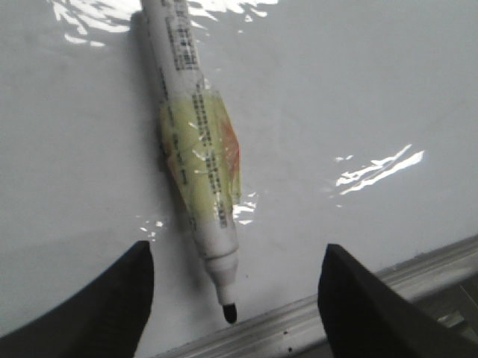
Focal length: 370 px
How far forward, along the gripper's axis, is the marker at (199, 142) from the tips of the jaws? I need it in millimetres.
~30 millimetres.
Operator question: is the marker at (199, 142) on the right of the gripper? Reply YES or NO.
NO.
